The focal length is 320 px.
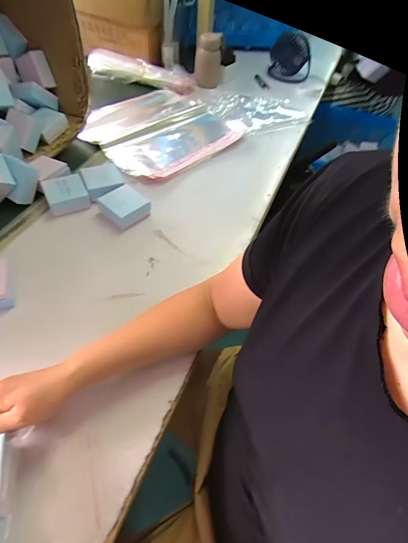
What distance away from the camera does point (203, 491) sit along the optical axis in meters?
0.472

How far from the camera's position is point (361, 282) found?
0.221m

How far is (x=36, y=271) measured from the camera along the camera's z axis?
525 mm

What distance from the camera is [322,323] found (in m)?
0.237

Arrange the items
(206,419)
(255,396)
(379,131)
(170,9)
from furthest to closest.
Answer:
(379,131)
(170,9)
(206,419)
(255,396)

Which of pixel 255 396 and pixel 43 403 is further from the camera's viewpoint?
pixel 43 403

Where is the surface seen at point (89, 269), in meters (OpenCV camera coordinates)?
(-0.199, -0.003, 0.550)

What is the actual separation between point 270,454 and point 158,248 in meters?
0.415

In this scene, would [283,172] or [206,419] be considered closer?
[206,419]

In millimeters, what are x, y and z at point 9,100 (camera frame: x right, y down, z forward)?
(-426, -374, 691)

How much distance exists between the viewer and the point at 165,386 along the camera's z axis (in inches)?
17.32

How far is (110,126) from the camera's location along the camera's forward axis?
0.834 meters

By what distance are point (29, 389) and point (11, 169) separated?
0.455m

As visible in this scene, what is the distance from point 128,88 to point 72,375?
1.015m

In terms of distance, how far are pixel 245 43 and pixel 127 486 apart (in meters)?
1.475

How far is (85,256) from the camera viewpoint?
56.5 cm

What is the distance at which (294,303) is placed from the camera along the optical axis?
26.8 centimetres

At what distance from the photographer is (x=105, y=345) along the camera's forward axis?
381mm

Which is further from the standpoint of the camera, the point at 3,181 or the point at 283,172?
the point at 283,172

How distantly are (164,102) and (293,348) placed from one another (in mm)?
917

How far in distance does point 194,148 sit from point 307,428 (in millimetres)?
772

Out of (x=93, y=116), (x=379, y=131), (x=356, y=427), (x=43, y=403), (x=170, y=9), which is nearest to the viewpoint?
(x=356, y=427)

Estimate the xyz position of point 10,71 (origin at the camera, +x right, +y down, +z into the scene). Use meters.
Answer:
(-0.442, -0.456, 0.721)
